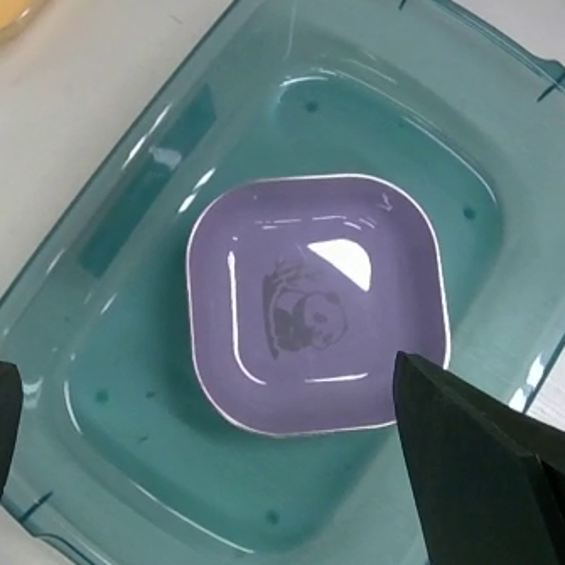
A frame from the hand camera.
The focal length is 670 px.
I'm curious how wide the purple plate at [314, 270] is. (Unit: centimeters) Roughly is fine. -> I'd say 14 centimeters.
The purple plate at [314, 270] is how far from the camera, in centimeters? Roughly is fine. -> The camera is 40 centimeters from the purple plate at [314, 270].
